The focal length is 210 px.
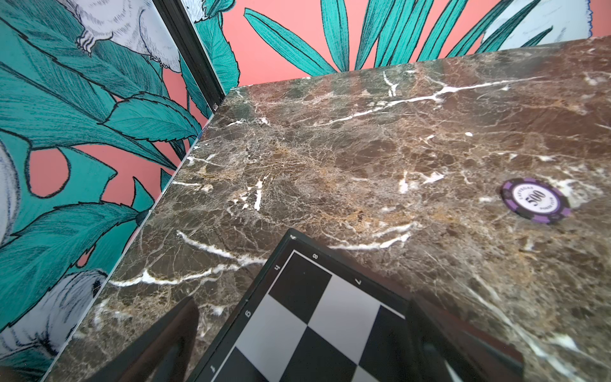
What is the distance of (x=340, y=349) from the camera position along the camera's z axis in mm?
117

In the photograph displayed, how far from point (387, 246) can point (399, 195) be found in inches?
2.01

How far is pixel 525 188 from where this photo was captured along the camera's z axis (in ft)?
0.579

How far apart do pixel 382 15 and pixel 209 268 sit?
400 mm

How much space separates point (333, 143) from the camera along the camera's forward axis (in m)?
0.266

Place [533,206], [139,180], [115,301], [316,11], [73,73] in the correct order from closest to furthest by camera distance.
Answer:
[533,206], [115,301], [73,73], [139,180], [316,11]

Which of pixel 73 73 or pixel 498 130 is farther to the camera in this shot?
pixel 73 73

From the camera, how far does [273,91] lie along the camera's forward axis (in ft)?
1.263

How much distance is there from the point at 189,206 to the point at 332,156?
0.177 meters

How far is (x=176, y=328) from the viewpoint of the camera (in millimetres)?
79

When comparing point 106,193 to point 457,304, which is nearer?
point 457,304

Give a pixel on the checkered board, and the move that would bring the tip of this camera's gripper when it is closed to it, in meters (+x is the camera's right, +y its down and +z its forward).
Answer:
[307, 318], offset (0.004, 0.025, 0.034)

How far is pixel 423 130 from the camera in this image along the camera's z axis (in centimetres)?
24.6

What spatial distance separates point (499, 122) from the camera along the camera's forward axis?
8.99 inches

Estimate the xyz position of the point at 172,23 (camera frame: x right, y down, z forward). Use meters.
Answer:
(-0.216, -0.257, 0.362)

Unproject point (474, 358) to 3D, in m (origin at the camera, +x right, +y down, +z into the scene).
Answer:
(0.051, 0.047, 0.062)

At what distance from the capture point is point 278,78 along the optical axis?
0.418 m

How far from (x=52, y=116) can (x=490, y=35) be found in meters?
0.578

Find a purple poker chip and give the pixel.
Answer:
(535, 201)
